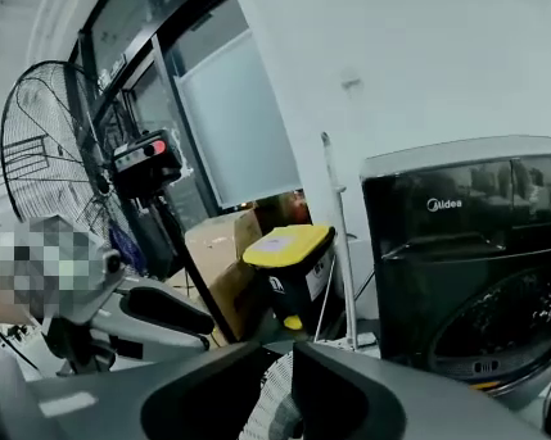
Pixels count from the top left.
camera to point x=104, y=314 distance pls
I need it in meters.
Approximately 0.119 meters.

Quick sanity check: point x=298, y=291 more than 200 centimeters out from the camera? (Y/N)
N.

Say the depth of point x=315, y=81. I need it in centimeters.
81.7 centimeters from the camera.

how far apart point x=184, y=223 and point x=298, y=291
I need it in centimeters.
About 160.4 centimeters, straight-line.

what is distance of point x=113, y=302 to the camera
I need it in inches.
Approximately 5.4 inches.

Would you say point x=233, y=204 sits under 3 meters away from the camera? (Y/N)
Y.

